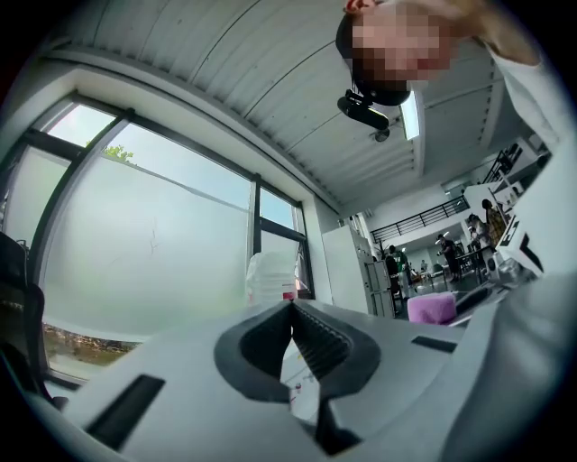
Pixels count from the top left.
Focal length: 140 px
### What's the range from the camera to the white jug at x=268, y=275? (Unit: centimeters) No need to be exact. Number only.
63

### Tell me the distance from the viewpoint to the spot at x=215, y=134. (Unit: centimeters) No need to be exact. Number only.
113

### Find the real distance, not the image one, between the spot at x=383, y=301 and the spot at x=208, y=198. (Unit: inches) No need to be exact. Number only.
99

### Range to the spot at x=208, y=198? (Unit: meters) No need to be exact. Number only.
1.17

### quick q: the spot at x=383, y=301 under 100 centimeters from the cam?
No

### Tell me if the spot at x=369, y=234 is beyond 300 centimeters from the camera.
Yes

